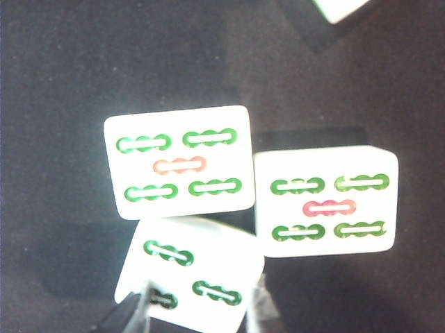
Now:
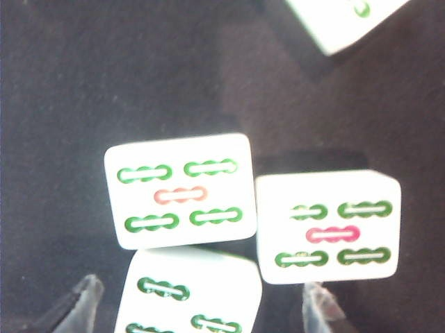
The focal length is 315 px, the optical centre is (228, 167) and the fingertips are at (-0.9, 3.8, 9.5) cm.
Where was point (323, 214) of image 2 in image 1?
[320, 187]
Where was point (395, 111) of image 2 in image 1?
[398, 84]
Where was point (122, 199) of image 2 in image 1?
[121, 169]
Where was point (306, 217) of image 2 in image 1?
[303, 190]
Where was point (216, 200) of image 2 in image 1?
[215, 171]
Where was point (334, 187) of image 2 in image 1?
[331, 160]
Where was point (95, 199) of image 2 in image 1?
[95, 171]
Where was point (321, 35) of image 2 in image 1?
[323, 4]
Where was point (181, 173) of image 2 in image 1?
[180, 143]
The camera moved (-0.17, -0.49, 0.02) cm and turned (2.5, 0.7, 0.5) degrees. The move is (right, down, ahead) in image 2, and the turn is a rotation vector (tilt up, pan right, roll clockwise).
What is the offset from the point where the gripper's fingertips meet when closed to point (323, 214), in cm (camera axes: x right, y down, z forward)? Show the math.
Match in image 1: (320, 187)
Lens distortion: small
Corrected for the turn = (320, 187) rotated by (-2.5, -0.7, -0.5) degrees = (316, 200)
Disparity in y = 200 − 214 = -14 px
Pixels from centre = 200 − 167 = 33 px
Depth = (focal length × move down − pixels from centre × move ahead) ÷ disparity = (315 × (-0.49) − 33 × 0.02) ÷ (-14) = (-154.35 − 0.66) ÷ (-14) = -155.01 ÷ (-14) = 11.1 cm
Right of the camera = (x − centre x) × depth ÷ focal length = (323 − 228) × 11.1 ÷ 315 = 3.3 cm
Down from the camera = (y − centre y) × depth ÷ focal length = (214 − 167) × 11.1 ÷ 315 = 1.7 cm
From the fingertips = (right, down, depth) − fingertips = (3.3, 1.7, 11.1) − (-0.9, 3.8, 9.5) = (4.2, -2.1, 1.6) cm
Is that point where the fingertips would close? no
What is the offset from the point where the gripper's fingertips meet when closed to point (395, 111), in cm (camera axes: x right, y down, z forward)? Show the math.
Match in image 1: (398, 84)
Lens distortion: small
Corrected for the turn = (398, 84) rotated by (-2.5, -0.7, -0.5) degrees = (391, 98)
Disparity in y = 98 − 111 = -13 px
Pixels from centre = 98 − 167 = -69 px
Depth = (focal length × move down − pixels from centre × move ahead) ÷ disparity = (315 × (-0.49) − (-69) × 0.02) ÷ (-13) = (-154.35 − (-1.38)) ÷ (-13) = -152.97 ÷ (-13) = 11.8 cm
Right of the camera = (x − centre x) × depth ÷ focal length = (395 − 228) × 11.8 ÷ 315 = 6.3 cm
Down from the camera = (y − centre y) × depth ÷ focal length = (111 − 167) × 11.8 ÷ 315 = -2.1 cm
From the fingertips = (right, down, depth) − fingertips = (6.3, -2.1, 11.8) − (-0.9, 3.8, 9.5) = (7.2, -5.9, 2.3) cm
Is that point where the fingertips would close? no
